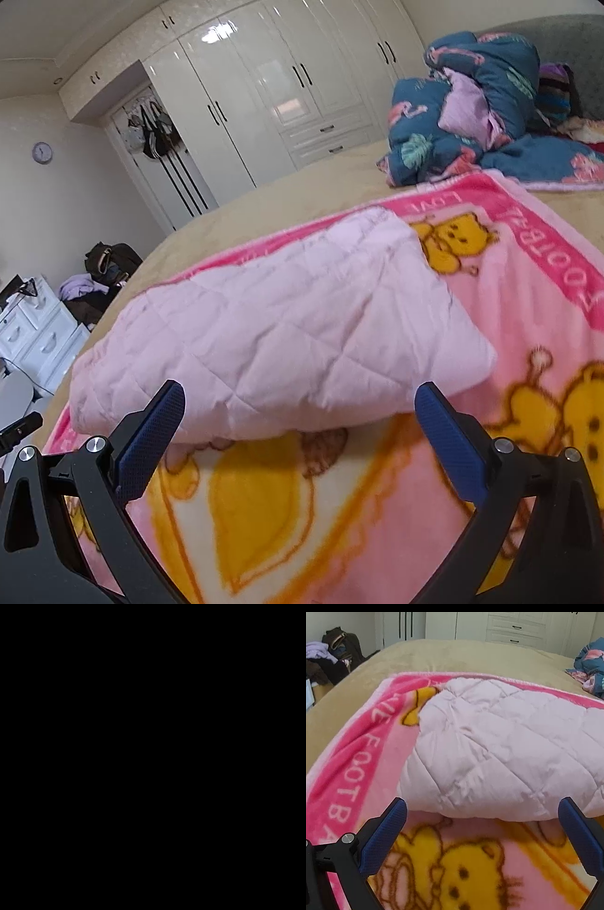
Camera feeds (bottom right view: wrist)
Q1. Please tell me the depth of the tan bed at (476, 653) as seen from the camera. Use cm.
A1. 96.9cm.

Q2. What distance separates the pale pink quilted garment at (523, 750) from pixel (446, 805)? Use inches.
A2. 4.4in.

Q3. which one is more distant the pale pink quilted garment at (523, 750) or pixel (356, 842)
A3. The pale pink quilted garment at (523, 750).

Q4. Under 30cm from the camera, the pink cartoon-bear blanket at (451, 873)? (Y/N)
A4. Y.

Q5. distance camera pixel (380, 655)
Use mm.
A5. 927mm.

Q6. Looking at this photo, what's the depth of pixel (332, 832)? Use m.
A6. 0.220m.

